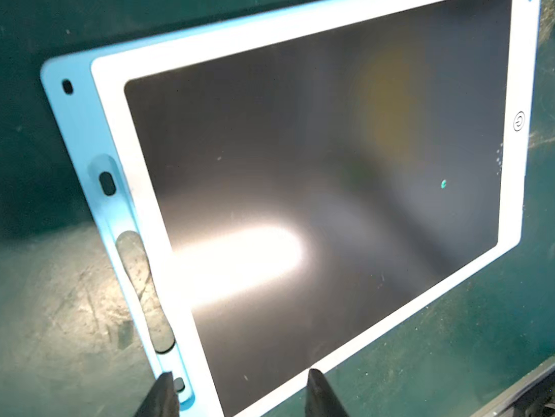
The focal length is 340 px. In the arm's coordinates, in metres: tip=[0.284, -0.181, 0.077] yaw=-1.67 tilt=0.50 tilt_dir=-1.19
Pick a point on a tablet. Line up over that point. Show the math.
Tablet: pixel (302, 145)
Where the gripper would land: (177, 264)
Offset right in the image ≈ 0.063 m
Offset up in the image ≈ 0.045 m
Image right, in the arm's axes = (cos(yaw), sin(yaw)) = (cos(-1.67), sin(-1.67)) = (-0.099, -0.995)
Image up, in the arm's axes = (-sin(yaw), cos(yaw)) = (0.995, -0.099)
Move = offset right · image right + offset up · image up = 0.063 · (-0.099, -0.995) + 0.045 · (0.995, -0.099) = (0.039, -0.067) m
Goal = tip + move = (0.284, -0.181) + (0.039, -0.067) = (0.323, -0.248) m
Distance to move = √(0.039² + (-0.067)²) = 0.078 m
Lined up already (within 0.02 m)? 0.078 ≥ 0.02, so no
